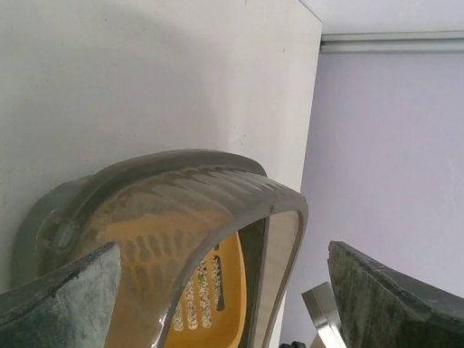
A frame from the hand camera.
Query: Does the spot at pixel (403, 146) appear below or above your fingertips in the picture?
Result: above
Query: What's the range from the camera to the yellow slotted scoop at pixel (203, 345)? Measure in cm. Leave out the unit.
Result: 24.5
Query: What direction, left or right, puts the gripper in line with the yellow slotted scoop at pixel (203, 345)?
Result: left
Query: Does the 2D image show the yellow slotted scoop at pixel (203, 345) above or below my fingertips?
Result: below
